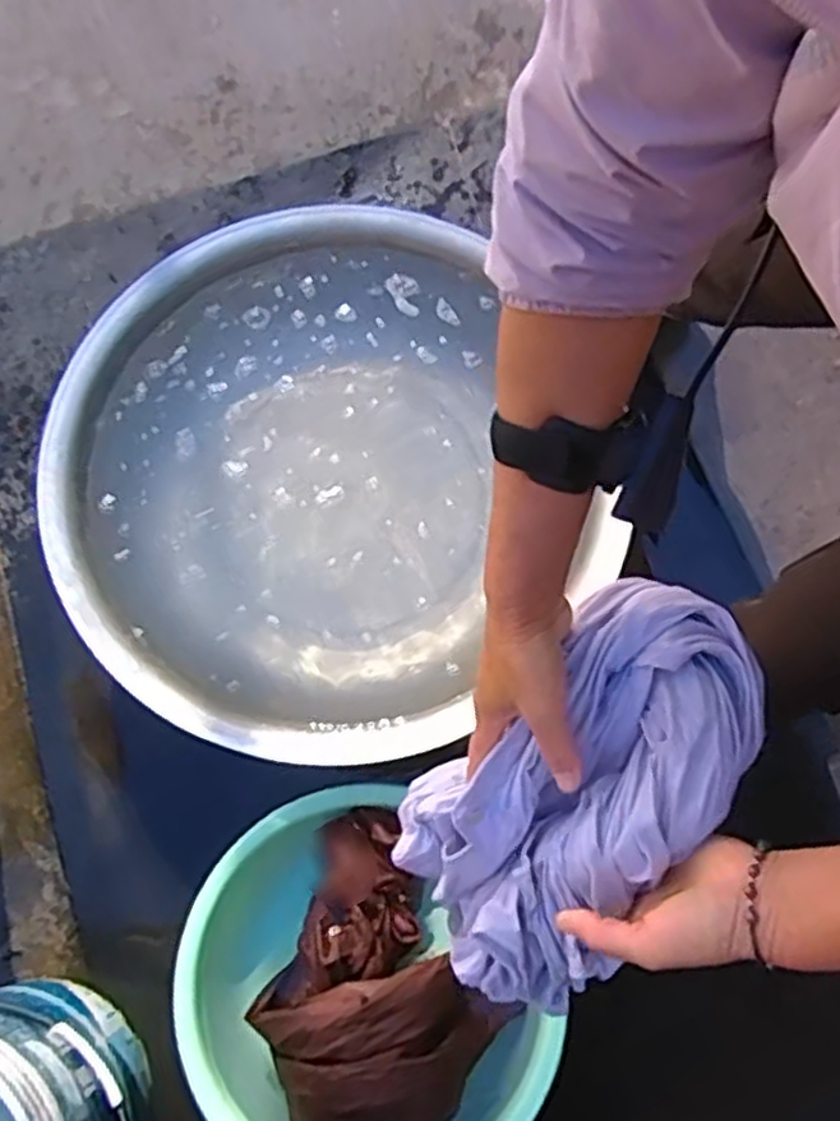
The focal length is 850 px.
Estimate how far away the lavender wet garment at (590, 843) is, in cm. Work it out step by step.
Edge pixels: (750, 647), (450, 959)
Real size: about 26.9 cm
Size in pixels = sqrt((750 - 450)^2 + (959 - 647)^2) = 433 px
Distance = focal length * real size / size in pixels = 850 * 26.9 / 433 = 52.8 cm
